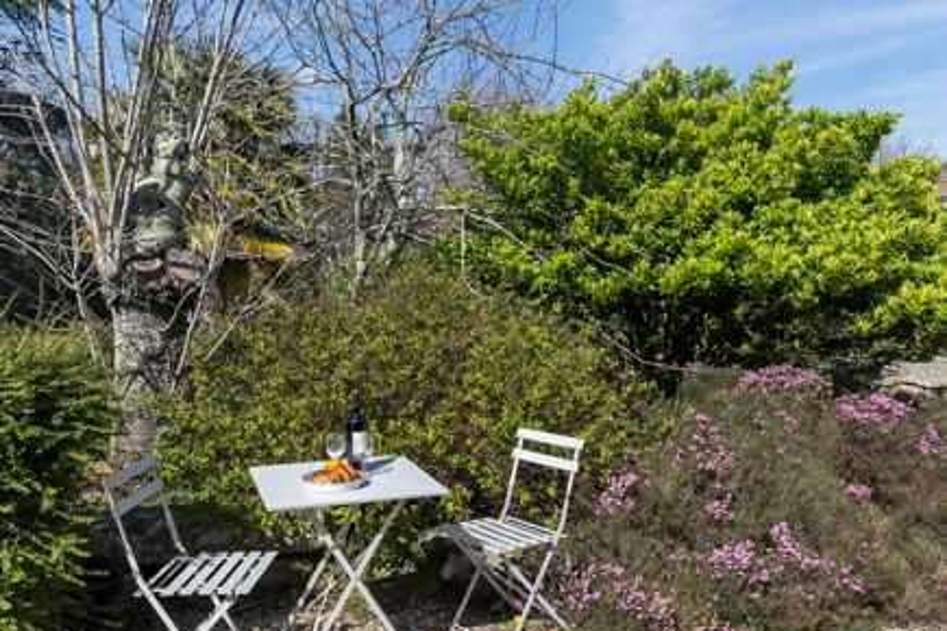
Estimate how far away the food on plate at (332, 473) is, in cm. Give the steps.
Opposite edges: (303, 480), (359, 473)
Physical span ≈ 25.4 cm
Span in the image = √((359 − 303)² + (480 − 473)²) = 56 px
Focal length ≈ 670 px
Depth = focal length × physical span / span in the image = 670 × 25.4 / 56 = 303.9 cm
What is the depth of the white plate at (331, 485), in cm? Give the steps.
Opposite edges: (303, 480), (366, 482)
Physical span ≈ 28.1 cm
Span in the image = √((366 − 303)² + (482 − 480)²) = 63 px
Depth = focal length × physical span / span in the image = 670 × 28.1 / 63 = 298.8 cm
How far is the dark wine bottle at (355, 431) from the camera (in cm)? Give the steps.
Opposite edges: (355, 401), (356, 468)
Physical span ≈ 33.9 cm
Span in the image = √((356 − 355)² + (468 − 401)²) = 67 px
Depth = focal length × physical span / span in the image = 670 × 33.9 / 67 = 339.0 cm
